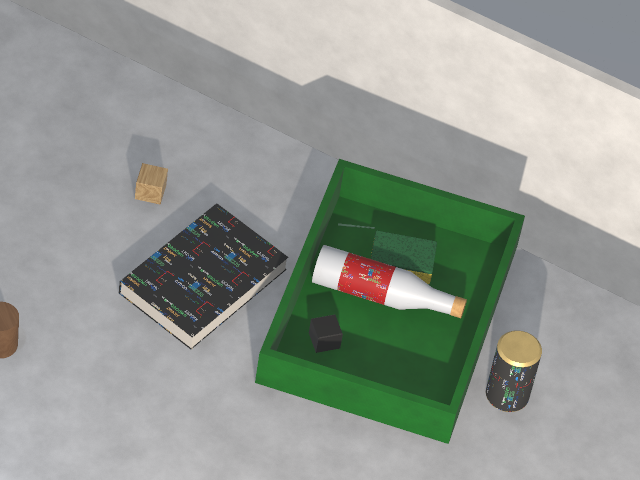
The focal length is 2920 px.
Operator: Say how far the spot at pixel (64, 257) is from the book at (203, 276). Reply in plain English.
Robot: 0.22 m or so.
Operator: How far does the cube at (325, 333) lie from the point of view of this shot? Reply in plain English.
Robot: That's 4.34 m.
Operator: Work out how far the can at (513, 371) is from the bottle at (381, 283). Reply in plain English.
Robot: It comes to 0.27 m.
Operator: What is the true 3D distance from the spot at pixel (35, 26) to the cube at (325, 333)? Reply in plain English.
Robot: About 0.77 m.
